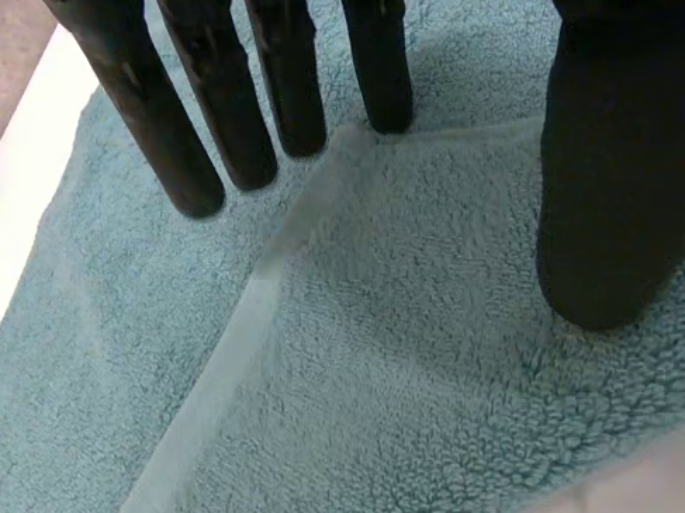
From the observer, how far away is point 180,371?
0.205 m

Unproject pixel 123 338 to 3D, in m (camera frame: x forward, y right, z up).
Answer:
(0.235, -0.092, -0.034)

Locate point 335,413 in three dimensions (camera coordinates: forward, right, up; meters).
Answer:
(0.142, -0.002, -0.041)

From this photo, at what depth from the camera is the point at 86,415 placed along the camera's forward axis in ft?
0.780

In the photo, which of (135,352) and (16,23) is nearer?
(135,352)

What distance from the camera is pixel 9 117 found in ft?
1.817

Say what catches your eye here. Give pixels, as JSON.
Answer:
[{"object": "towel", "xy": [415, 384]}]

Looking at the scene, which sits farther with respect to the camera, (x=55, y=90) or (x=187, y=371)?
(x=55, y=90)

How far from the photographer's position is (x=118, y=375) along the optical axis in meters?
0.229

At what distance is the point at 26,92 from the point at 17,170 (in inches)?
4.30

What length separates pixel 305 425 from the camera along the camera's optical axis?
0.146 meters

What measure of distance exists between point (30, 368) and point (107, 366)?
0.077 meters

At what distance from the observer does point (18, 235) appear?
439mm

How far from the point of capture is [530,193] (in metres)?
0.142

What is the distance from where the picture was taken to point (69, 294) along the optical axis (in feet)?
0.918

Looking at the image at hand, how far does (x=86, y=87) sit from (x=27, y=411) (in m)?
0.298

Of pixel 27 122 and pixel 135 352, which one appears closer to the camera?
pixel 135 352

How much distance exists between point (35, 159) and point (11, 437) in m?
0.280
